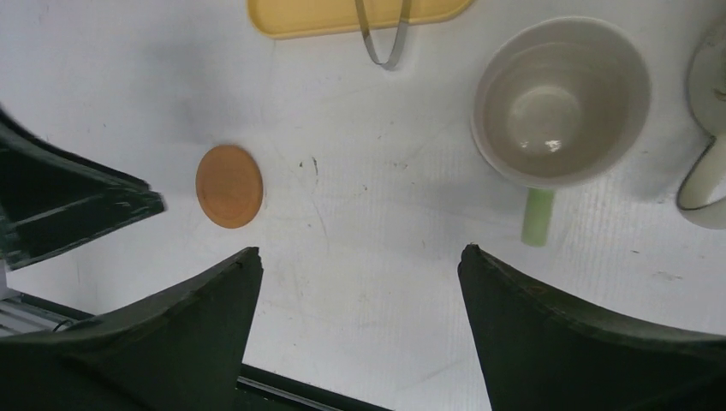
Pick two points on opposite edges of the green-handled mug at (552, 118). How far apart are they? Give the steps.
Physical size ≈ 7.7 cm
Edges: (491, 62), (609, 169)
Apparent size = √((609 - 491)² + (169 - 62)²) = 159 px
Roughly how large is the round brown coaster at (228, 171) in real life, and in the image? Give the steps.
Physical size ≈ 9.0 cm
Edges: (229, 145), (229, 228)
Apparent size = 228 - 145 = 83 px
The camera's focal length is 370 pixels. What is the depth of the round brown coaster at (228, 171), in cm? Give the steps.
Distance from the camera = focal length · physical size / apparent size = 370 · 9.0 / 83 = 40.1 cm
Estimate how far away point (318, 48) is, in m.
0.342
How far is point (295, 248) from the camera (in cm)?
38.0
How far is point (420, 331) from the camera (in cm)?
33.6
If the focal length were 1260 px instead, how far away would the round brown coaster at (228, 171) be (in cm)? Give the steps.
Distance from the camera = focal length · physical size / apparent size = 1260 · 9.0 / 83 = 136.6 cm
